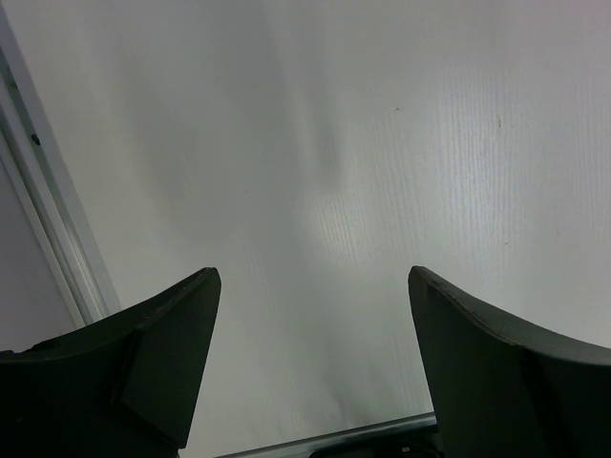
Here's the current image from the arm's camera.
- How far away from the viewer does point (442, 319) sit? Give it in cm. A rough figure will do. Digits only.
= 11
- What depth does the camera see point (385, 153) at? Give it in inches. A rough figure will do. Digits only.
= 12
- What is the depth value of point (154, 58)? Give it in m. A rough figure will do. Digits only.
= 0.27
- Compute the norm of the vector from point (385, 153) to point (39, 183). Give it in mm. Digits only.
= 287
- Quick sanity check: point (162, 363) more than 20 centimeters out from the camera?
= no
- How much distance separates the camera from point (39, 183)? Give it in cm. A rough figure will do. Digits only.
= 31
